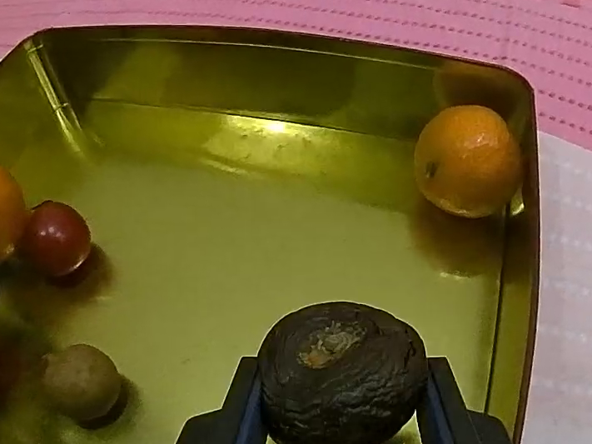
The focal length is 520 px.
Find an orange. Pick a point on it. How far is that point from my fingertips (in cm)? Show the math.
Where the fingertips would meet: at (348, 386), depth ≈ 12.9 cm
Orange: at (469, 155), depth ≈ 16.9 cm
Forward = object depth - fingertip depth = 16.9 - 12.9 = 4.0 cm
Right of the fingertips ≈ 4.1 cm
Down from the fingertips ≈ -6.7 cm
Straight-line distance = √(forward² + right² + down²) = √(4.0² + 4.1² + (-6.7)²) = 8.8 cm
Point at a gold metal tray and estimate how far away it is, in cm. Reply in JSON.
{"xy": [237, 170], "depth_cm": 21.4}
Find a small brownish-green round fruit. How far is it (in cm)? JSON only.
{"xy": [80, 381], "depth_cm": 13.9}
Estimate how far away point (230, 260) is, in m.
0.190
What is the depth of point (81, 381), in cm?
13.9
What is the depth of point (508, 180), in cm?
17.1
